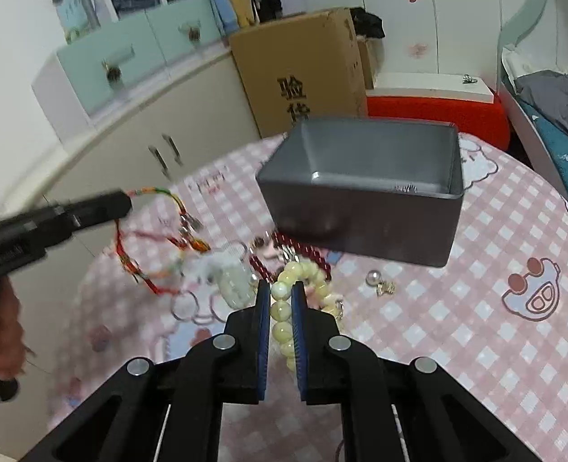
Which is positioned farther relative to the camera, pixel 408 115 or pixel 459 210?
pixel 408 115

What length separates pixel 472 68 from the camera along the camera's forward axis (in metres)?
1.108

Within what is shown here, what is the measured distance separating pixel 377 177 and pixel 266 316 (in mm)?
210

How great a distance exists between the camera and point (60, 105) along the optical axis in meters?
0.623

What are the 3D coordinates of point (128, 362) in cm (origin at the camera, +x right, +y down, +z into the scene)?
(-4.5, 3.9, 6.6)

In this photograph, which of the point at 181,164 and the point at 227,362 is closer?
the point at 227,362

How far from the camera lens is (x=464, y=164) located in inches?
9.45

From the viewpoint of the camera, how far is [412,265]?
19.2cm

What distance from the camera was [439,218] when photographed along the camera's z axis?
0.151 meters

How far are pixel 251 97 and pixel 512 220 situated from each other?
1116 millimetres

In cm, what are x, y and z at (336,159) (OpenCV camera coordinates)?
(5.2, -7.1, 26.7)

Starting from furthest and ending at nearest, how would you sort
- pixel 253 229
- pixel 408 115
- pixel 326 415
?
pixel 408 115 > pixel 253 229 > pixel 326 415

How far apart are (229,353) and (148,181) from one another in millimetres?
827

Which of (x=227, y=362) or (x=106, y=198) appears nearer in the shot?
(x=227, y=362)

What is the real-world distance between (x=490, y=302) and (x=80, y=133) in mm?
1059

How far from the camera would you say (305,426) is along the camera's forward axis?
0.136m

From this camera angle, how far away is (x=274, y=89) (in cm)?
101.9

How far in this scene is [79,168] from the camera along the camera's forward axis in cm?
56.2

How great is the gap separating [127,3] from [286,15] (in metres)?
0.946

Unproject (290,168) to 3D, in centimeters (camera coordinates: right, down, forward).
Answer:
(0.6, -5.5, 24.4)

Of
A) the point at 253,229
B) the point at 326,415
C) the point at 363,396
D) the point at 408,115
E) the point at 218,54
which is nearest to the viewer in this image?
the point at 363,396

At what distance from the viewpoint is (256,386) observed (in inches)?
2.59

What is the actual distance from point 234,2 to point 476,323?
136.8cm
